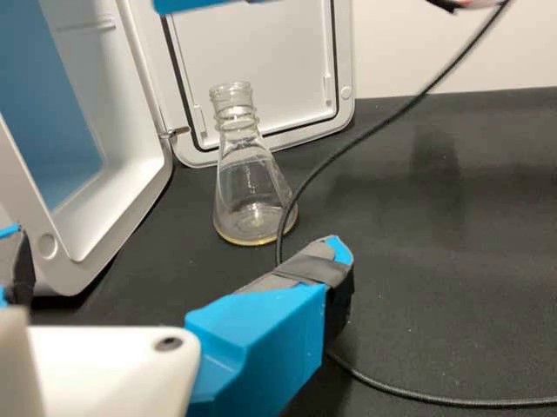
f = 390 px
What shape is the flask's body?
The flask's body is a cone that widens toward its base.
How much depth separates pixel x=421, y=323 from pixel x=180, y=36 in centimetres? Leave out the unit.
19.0
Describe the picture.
A clear glass flask stands on a black surface beside an open white case, with a black cable and blue gripper parts in the foreground.
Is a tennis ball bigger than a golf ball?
Yes, a tennis ball is bigger than a golf ball.
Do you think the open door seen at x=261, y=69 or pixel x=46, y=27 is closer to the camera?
pixel x=46, y=27
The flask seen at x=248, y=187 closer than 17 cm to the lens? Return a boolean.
False
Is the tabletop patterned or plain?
The tabletop is plain, with no obvious pattern.
